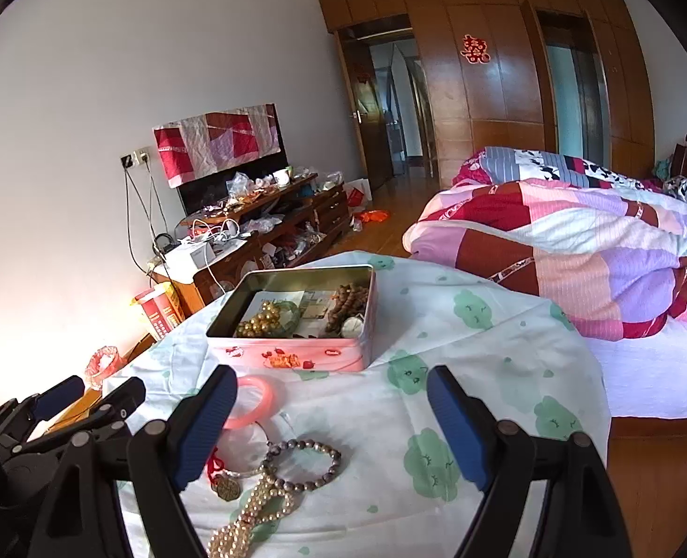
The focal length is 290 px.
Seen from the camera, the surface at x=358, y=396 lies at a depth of 27 cm.
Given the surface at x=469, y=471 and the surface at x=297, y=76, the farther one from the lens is the surface at x=297, y=76.
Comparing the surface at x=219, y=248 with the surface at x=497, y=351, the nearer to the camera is the surface at x=497, y=351.
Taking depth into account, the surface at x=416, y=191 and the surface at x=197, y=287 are 273 cm apart.
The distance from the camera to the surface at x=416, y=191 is 319 cm.
